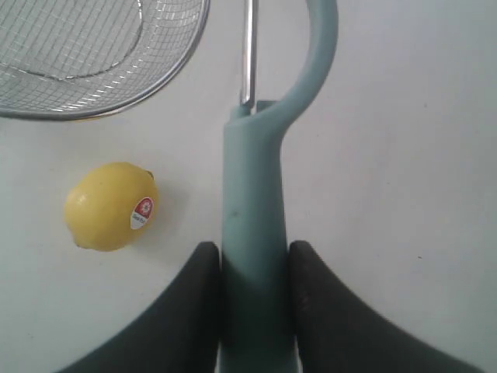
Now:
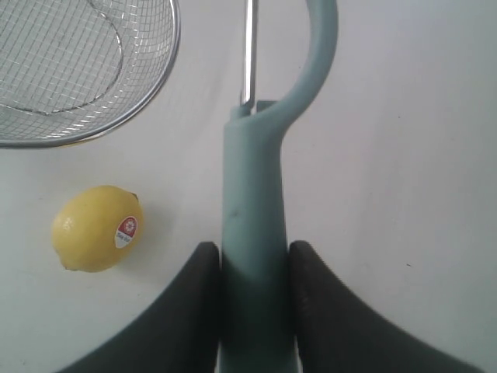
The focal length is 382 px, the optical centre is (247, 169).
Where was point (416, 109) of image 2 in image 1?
[447, 98]
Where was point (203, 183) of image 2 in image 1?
[221, 163]
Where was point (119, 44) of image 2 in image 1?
[139, 8]
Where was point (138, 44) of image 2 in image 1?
[160, 10]
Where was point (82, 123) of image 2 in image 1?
[98, 93]
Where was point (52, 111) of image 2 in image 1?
[66, 77]
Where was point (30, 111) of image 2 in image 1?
[42, 76]
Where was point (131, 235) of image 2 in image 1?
[147, 216]
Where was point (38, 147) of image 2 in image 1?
[53, 120]
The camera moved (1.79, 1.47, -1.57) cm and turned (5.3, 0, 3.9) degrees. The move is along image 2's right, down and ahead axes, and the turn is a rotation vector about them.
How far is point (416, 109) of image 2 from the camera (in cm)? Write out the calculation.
Same point in image 1: (447, 98)
Lens distortion: small
With the camera's turn undone = (447, 98) rotated by (-5.3, 0, -3.9) degrees = (440, 121)
Parallax in x = 440 - 416 = 24 px
Pixels from centre = 440 - 247 = 193 px
Depth = (focal length × move right - pixels from centre × move ahead) / parallax = (382 × 1.79 - 193 × (-1.57)) / 24 = (683.78 - (-303.01)) / 24 = 986.79 / 24 = 41.1 cm
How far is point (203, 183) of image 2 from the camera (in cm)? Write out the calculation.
Same point in image 1: (221, 163)
Lens distortion: small
With the camera's turn undone = (221, 163) rotated by (-5.3, 0, -3.9) degrees = (222, 200)
Parallax in x = 222 - 203 = 19 px
Pixels from centre = 222 - 247 = -25 px
Depth = (focal length × move right - pixels from centre × move ahead) / parallax = (382 × 1.79 - (-25) × (-1.57)) / 19 = (683.78 - 39.25) / 19 = 644.53 / 19 = 33.9 cm
